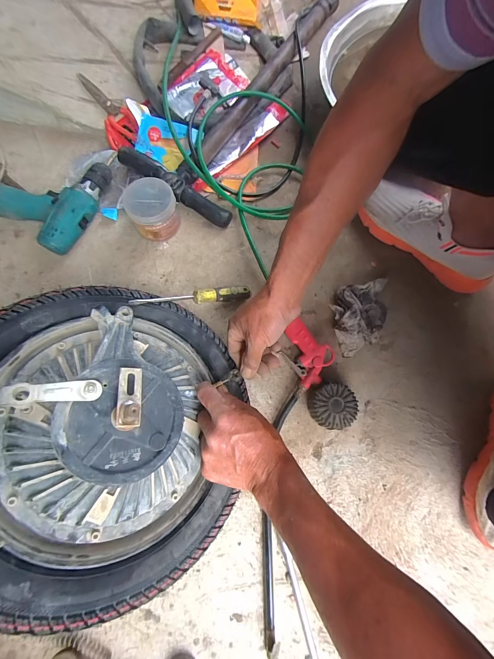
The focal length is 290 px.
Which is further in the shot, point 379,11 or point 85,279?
point 379,11

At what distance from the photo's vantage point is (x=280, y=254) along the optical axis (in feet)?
1.124

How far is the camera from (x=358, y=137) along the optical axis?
292 mm

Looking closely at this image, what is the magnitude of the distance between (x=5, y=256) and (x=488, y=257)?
818 millimetres

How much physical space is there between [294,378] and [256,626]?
34.2 cm

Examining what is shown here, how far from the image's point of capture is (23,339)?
32.2 centimetres

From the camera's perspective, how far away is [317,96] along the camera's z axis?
641 millimetres

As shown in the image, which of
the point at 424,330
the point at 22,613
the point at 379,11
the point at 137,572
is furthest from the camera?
the point at 379,11

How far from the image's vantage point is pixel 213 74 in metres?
0.626

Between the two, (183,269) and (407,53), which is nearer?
(407,53)

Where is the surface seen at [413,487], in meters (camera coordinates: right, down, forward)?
(0.264, 0.251, 0.461)

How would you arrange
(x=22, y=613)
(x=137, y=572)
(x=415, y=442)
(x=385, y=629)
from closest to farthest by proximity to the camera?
(x=385, y=629) < (x=22, y=613) < (x=137, y=572) < (x=415, y=442)

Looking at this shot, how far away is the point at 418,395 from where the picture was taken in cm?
50.0

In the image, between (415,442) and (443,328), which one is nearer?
(415,442)

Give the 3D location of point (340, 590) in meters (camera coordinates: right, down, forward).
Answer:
(0.070, 0.194, 0.215)

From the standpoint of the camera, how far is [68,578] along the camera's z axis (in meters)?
0.268

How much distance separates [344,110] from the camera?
288mm

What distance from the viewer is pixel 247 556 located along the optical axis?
1.362 feet

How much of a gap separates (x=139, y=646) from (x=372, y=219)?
744 mm

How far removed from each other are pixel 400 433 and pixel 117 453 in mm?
432

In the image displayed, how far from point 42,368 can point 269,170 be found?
52.4cm

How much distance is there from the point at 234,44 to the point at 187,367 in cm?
75.1

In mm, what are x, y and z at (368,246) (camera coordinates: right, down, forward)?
(229, -156, 548)
